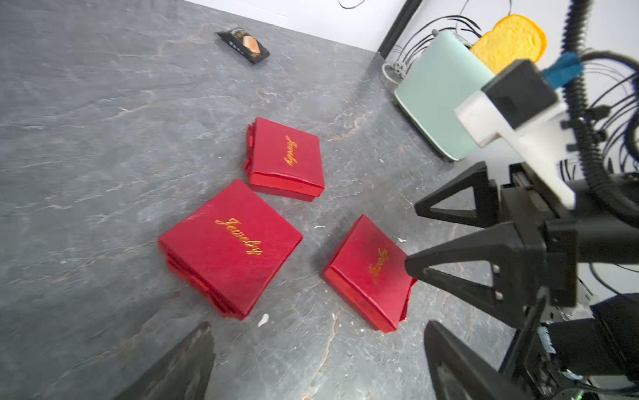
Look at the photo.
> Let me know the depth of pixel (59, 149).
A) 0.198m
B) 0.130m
A
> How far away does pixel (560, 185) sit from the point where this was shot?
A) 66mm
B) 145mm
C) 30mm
B
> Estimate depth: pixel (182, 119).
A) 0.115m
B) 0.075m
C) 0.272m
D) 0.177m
C
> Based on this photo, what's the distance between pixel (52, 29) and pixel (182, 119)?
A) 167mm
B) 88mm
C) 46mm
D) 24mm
A
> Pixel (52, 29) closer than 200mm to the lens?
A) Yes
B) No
B
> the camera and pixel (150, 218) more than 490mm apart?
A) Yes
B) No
B
